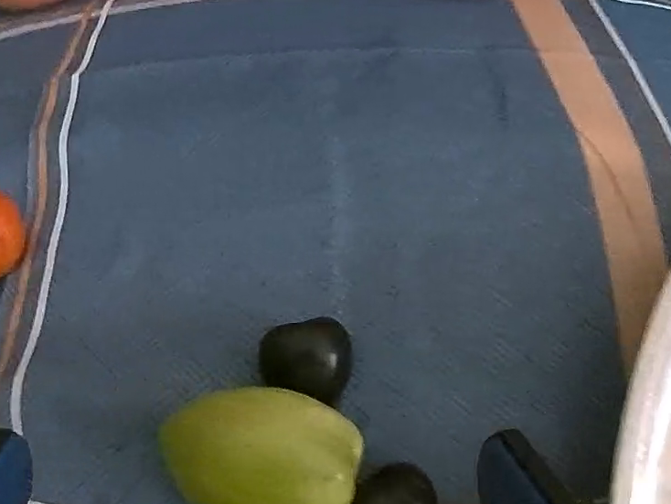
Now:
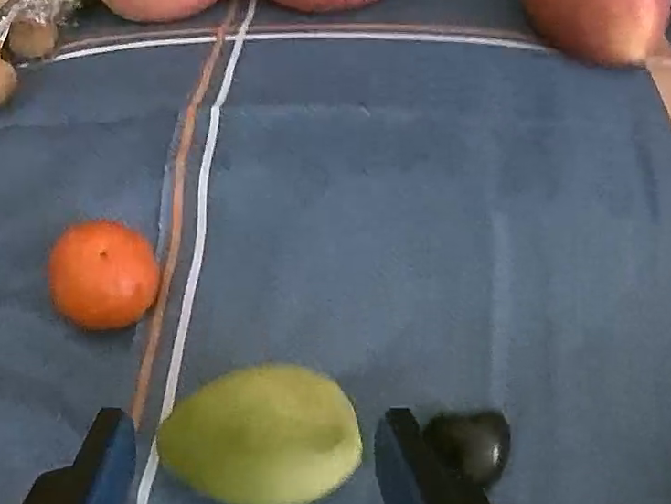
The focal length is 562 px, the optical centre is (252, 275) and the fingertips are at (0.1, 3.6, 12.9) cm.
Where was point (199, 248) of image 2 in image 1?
[62, 203]
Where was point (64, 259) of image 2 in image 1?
out of view
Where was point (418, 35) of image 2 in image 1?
out of view
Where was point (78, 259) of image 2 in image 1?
out of view
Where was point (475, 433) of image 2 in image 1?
[310, 344]
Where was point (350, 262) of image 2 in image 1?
[194, 199]
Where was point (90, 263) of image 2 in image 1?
out of view
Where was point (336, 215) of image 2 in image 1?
[184, 159]
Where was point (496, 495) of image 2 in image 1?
[344, 405]
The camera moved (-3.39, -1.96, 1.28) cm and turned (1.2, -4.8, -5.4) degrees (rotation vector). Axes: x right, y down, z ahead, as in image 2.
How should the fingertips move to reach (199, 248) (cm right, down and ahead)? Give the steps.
In image 1: (62, 203)
Lens distortion: too large to triangulate
Depth by eye ~ 19.7 cm
Right of the camera = (x - centre x) * depth / focal length = (199 - 252) * 19.7 / 562 = -1.9 cm
Down from the camera = (y - centre y) * depth / focal length = (248 - 275) * 19.7 / 562 = -0.9 cm
From the fingertips = (right, down, depth) - fingertips = (-1.9, -0.9, 19.7) - (0.1, 3.6, 12.9) = (-2.0, -4.5, 6.8) cm
Between the fingers? no
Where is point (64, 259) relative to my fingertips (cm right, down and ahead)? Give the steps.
In image 1: out of view, so can't triangulate
Depth by eye ~ 17.5 cm
Right of the camera ~ -6.1 cm
Down from the camera ~ -0.5 cm
From the fingertips = (right, down, depth) - fingertips = (-6.1, -0.5, 17.5) - (0.1, 3.6, 12.9) = (-6.2, -4.1, 4.6) cm
Between the fingers? no
